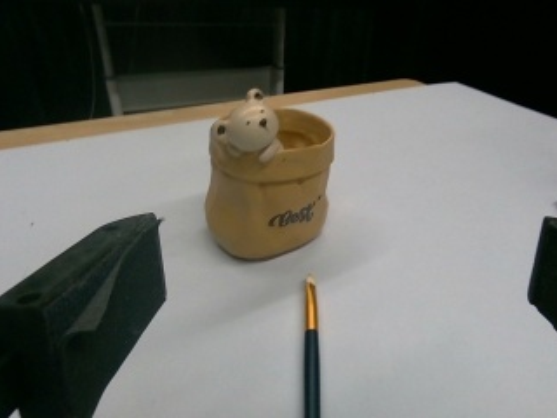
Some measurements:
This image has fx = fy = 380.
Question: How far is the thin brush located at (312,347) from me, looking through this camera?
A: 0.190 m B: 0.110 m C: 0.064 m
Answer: A

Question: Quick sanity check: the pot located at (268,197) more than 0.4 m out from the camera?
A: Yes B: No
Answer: B

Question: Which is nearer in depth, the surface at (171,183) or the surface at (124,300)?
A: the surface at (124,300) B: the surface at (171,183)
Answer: A

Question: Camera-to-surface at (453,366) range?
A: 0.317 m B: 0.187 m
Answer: B

